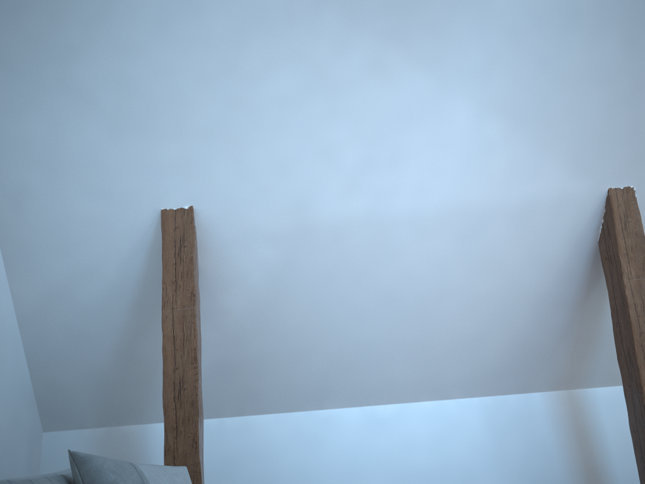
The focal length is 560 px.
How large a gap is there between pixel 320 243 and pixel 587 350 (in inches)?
66.2

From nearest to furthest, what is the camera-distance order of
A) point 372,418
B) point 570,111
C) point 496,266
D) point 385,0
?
point 385,0 < point 570,111 < point 496,266 < point 372,418

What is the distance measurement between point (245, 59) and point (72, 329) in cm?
158

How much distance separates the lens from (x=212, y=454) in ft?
9.84

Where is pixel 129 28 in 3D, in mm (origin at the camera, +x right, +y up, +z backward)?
(-810, 895, -2344)

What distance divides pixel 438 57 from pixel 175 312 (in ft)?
5.43

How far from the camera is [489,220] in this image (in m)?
2.83

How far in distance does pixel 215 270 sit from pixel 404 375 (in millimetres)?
1200

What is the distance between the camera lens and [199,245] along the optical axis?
2.71m

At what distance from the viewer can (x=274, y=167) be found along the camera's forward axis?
8.58 feet

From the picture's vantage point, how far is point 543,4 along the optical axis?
8.17ft

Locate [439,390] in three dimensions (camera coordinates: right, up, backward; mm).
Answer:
(661, -839, -3158)

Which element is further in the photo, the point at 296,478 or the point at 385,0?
the point at 296,478

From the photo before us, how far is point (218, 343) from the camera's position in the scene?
290 cm

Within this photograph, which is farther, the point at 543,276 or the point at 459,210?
the point at 543,276

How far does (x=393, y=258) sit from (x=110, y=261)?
4.56ft

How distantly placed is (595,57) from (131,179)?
222cm

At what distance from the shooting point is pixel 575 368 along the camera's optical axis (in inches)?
126

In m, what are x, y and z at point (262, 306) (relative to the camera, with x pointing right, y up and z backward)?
(-0.31, -0.33, -2.86)

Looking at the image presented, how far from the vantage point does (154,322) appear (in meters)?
2.82

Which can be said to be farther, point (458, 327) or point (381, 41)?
point (458, 327)

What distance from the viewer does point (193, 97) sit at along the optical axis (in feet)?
8.09

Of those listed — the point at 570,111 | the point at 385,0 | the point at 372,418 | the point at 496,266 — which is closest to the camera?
the point at 385,0
